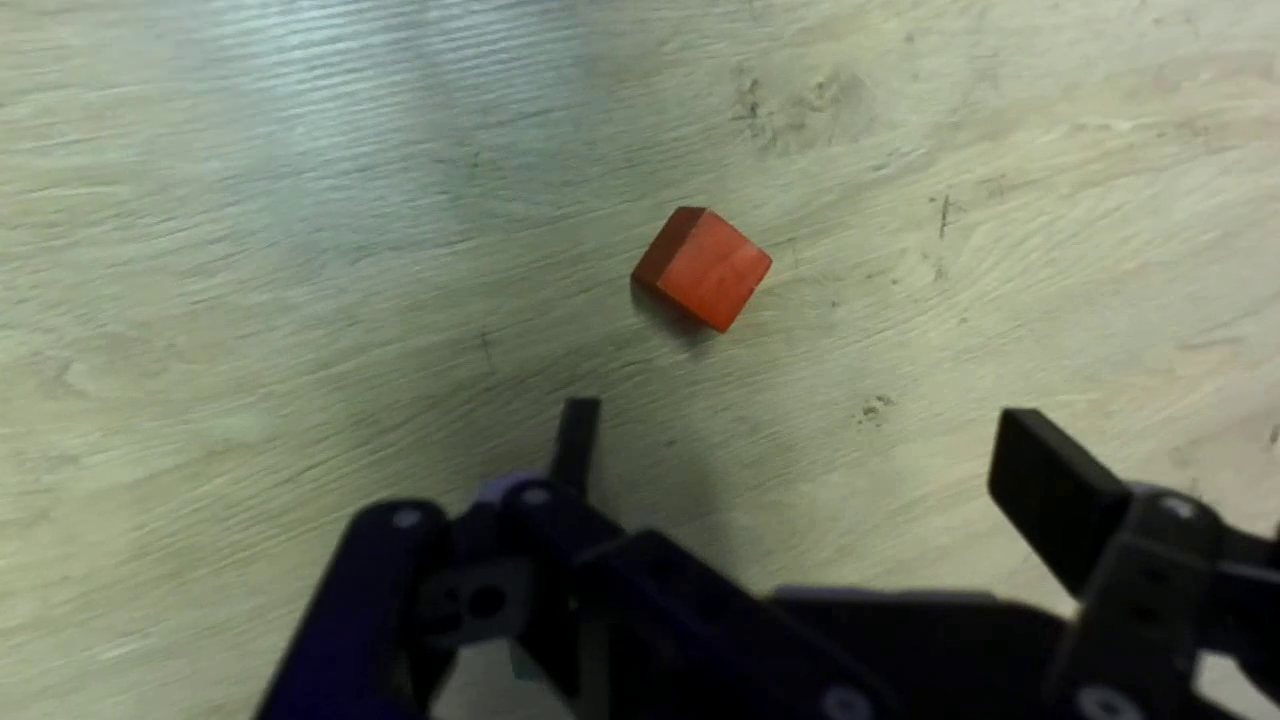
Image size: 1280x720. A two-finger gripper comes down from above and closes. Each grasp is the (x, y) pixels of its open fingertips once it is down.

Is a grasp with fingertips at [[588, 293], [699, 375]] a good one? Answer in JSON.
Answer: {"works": false, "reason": "misses"}

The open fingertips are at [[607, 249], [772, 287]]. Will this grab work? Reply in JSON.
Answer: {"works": true}

